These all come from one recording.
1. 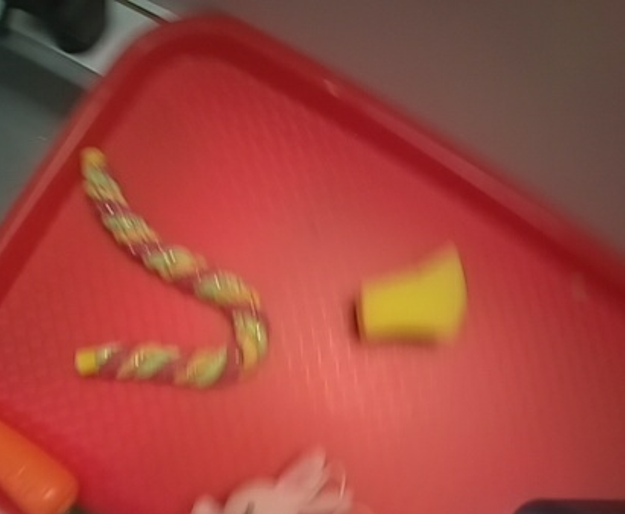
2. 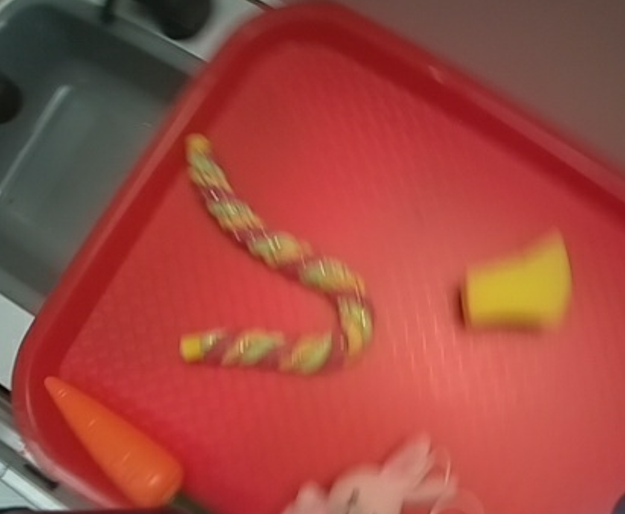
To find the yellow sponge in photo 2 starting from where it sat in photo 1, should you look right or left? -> right
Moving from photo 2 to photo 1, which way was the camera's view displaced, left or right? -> right
